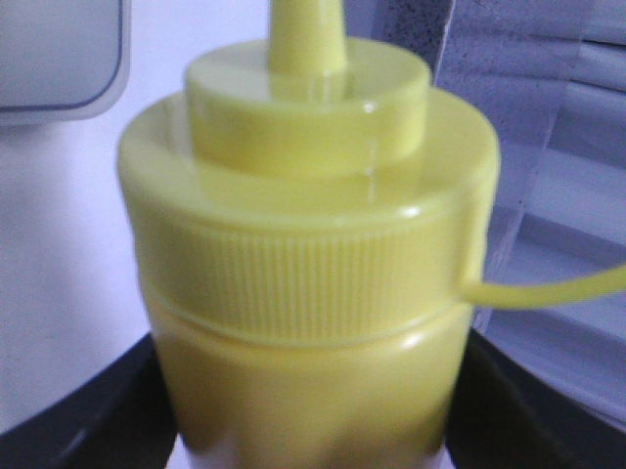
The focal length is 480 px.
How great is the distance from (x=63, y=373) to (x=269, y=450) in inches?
7.97

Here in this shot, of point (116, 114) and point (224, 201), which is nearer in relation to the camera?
point (224, 201)

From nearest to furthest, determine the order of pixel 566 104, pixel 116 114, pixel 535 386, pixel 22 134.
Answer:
pixel 535 386, pixel 22 134, pixel 116 114, pixel 566 104

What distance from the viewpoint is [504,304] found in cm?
7.7

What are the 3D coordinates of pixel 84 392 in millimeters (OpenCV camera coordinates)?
(-39, 29, 84)

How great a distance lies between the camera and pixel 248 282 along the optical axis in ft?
0.204

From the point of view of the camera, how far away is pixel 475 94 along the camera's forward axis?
355 mm

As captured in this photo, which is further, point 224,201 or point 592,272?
point 592,272

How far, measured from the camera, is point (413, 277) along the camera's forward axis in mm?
67

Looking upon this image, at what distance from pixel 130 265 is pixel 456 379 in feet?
0.651

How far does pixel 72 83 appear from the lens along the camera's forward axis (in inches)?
6.38

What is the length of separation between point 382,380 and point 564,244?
0.904 meters

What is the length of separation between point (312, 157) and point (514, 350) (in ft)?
3.208

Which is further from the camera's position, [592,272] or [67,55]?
[592,272]

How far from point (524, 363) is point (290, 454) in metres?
0.960

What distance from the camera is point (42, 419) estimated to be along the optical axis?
0.247 feet

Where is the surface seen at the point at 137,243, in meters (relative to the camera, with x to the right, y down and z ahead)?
(-0.026, 0.003, 0.072)

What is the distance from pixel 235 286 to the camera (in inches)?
2.48

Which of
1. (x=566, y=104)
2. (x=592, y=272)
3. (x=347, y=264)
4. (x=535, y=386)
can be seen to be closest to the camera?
(x=347, y=264)

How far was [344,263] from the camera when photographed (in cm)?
6.1

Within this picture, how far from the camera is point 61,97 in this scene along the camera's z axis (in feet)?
0.527

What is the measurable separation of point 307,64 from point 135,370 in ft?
0.209

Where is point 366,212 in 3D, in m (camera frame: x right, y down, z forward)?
(0.007, -0.001, 0.060)
